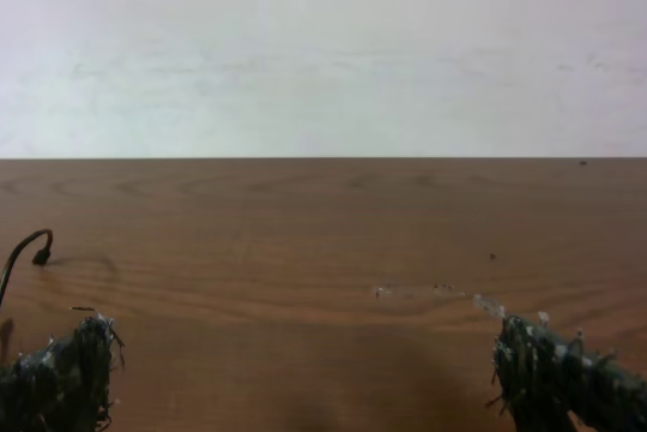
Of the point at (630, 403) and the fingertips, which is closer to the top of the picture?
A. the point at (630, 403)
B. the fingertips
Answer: B
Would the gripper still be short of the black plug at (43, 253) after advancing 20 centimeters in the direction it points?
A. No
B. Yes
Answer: B
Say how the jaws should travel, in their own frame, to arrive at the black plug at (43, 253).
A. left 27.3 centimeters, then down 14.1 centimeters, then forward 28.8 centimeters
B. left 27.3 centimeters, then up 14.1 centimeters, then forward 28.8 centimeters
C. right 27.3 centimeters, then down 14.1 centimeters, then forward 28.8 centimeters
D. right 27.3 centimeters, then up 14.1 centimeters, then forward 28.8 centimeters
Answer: A
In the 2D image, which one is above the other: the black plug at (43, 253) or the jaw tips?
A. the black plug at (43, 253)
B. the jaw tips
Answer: A
